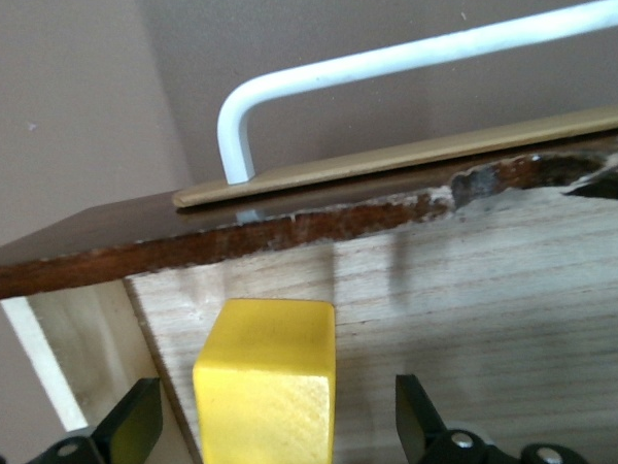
Estimate depth: the yellow block at (x=268, y=386).
Answer: 13.5 centimetres
Let me know the depth of point (x=180, y=422).
Answer: 20.5 centimetres
Range to point (x=178, y=345)?
Answer: 18.8 centimetres
